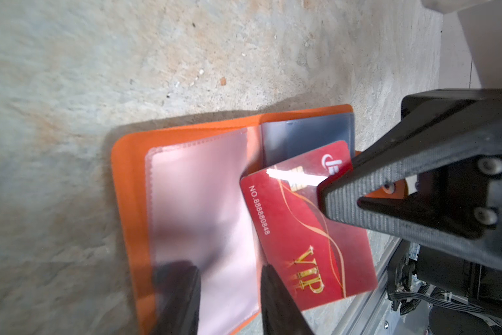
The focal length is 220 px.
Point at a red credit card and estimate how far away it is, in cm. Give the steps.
Position in the image: (318, 252)
Endpoints: (291, 158), (338, 299)
Size in pixels = sqrt((338 - 291)^2 + (299 - 158)^2) = 149 px
Real size ≈ 7.8 cm
Depth = focal length * real size / size in pixels = 220 * 7.8 / 149 = 11.5 cm
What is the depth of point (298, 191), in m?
0.110
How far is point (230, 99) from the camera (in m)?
0.107
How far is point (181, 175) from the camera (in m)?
0.086
